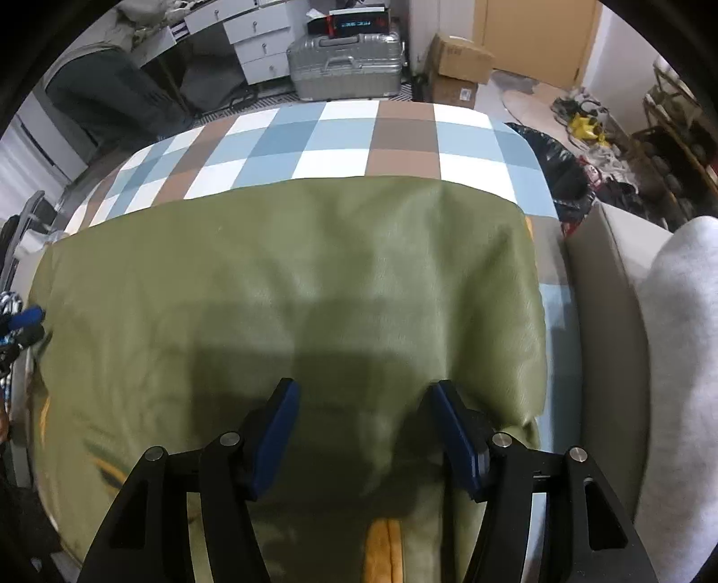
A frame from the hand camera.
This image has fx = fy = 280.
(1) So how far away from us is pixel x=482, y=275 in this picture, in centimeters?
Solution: 13.0 centimeters, roughly.
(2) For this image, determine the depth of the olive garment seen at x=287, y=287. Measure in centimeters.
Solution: It's roughly 14.0 centimeters from the lens.
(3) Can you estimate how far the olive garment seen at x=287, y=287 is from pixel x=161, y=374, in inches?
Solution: ~3.8 inches
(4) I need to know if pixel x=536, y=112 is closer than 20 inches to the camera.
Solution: no
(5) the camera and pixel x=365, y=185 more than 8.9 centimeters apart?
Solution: yes
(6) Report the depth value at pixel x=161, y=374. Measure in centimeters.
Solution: Roughly 13.0 centimeters.
